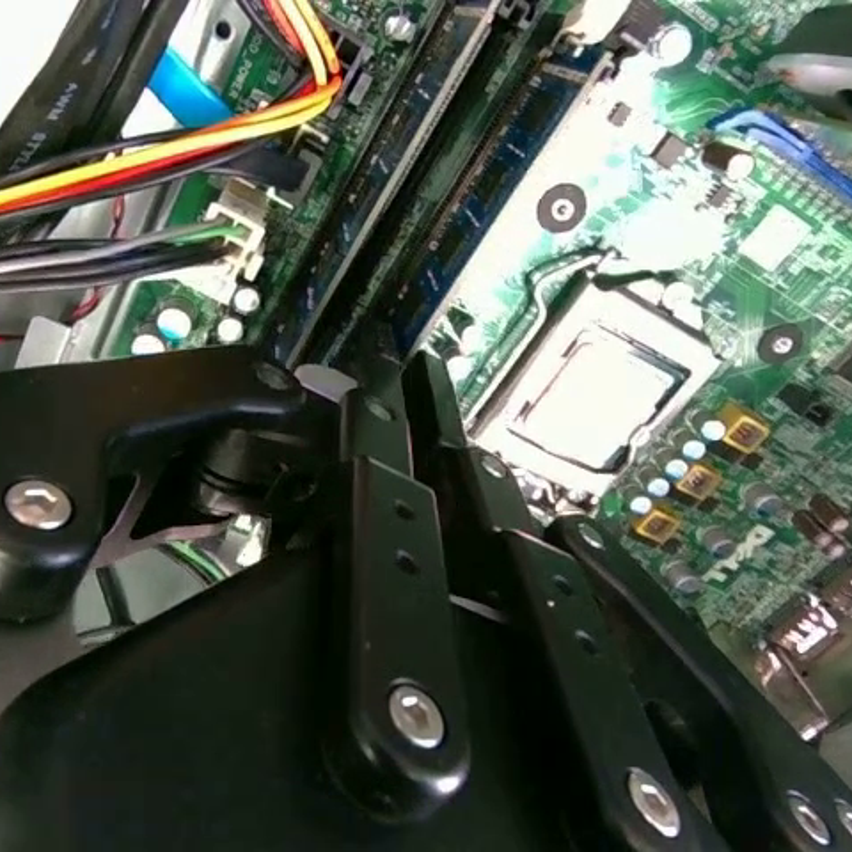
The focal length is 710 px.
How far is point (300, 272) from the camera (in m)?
0.166
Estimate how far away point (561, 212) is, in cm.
16.4
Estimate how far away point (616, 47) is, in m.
0.133
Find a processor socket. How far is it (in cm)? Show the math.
Pixel: (613, 364)
Edge pixels: (529, 471), (659, 311)
Size in the image = sqrt((659 - 529)**2 + (471 - 311)**2) = 206 px
Actual size ~ 5.4 cm
Distance from the camera = focal length * actual size / size in the image = 710 * 5.4 / 206 = 18.6 cm
